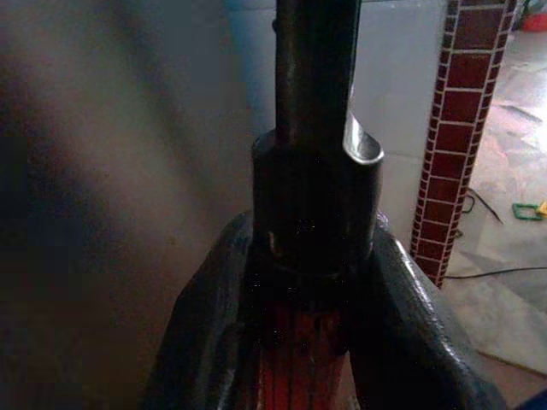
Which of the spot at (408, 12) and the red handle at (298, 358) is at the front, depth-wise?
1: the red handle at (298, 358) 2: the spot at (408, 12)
1: the red handle at (298, 358)
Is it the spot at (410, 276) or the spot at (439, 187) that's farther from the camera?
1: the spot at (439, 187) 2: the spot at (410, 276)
1: the spot at (439, 187)
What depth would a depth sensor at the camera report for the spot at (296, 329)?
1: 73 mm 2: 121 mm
1: 73 mm
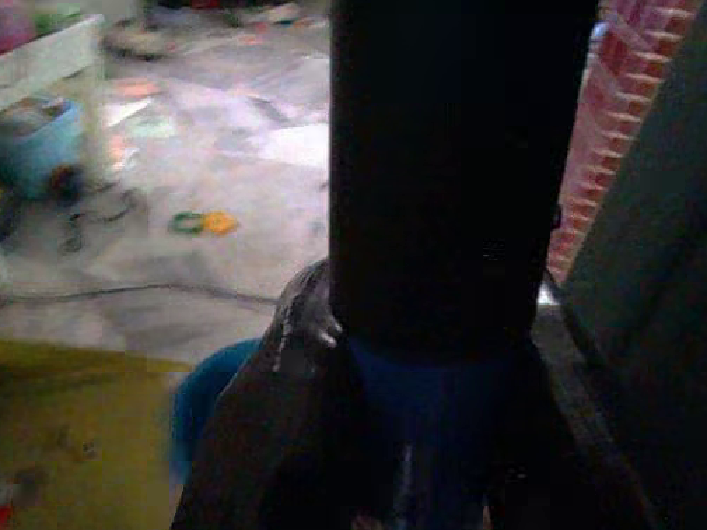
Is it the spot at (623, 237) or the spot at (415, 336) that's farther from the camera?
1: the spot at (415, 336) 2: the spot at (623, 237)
2: the spot at (623, 237)
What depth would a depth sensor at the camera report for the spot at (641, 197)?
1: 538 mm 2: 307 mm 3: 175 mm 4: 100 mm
1: 538 mm
